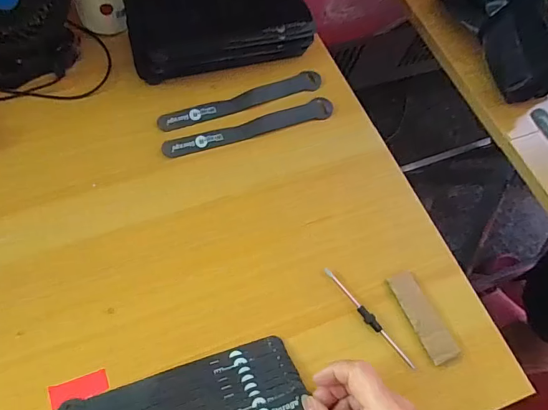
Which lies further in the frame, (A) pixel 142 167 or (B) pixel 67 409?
(A) pixel 142 167

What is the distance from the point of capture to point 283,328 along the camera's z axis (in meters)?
0.359

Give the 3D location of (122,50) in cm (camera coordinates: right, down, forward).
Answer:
(-18.1, -18.2, 45.3)

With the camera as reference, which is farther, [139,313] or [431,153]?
[431,153]

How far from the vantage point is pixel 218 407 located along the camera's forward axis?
30.9 centimetres

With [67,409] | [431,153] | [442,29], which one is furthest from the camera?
[431,153]

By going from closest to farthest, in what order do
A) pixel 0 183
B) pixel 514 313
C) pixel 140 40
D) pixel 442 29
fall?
pixel 0 183
pixel 140 40
pixel 442 29
pixel 514 313

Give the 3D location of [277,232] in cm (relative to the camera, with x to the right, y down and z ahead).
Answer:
(0.0, 3.0, 40.2)

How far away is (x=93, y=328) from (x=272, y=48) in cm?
36.2

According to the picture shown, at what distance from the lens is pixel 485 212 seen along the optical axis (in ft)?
3.473

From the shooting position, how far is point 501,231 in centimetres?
116.8

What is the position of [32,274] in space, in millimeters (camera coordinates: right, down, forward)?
(-226, 64, 328)

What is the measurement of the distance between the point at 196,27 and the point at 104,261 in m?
0.281

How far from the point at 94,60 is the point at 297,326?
373mm

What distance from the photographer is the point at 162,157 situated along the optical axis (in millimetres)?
405

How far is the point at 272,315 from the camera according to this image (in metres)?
0.364

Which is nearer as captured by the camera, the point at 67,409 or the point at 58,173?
the point at 67,409

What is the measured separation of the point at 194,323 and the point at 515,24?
52.8cm

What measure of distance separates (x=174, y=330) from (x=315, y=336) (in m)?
0.130

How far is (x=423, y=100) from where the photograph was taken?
118.4 centimetres

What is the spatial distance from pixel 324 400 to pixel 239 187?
0.215 meters

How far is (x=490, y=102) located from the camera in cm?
57.7

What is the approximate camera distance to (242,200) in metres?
0.405
